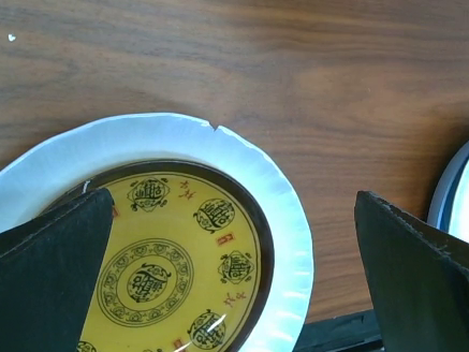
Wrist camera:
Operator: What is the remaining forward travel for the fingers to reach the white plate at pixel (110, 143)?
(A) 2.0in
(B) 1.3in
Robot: (A) 2.0in
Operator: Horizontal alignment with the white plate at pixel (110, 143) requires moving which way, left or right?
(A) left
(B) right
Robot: (A) left
